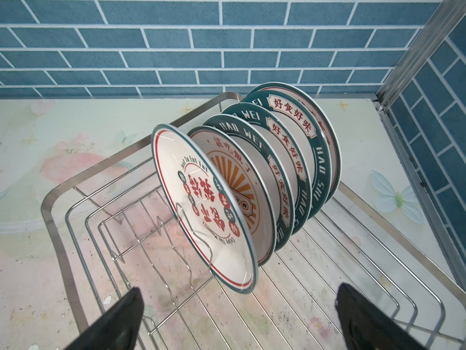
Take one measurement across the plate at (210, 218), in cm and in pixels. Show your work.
True span ≈ 18.0 cm
Opposite edges: (161, 124), (250, 292)
Span in pixels = sqrt((250 - 161)^2 + (292 - 124)^2) = 190 px
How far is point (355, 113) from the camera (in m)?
0.471
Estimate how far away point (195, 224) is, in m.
0.274
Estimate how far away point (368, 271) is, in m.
0.317
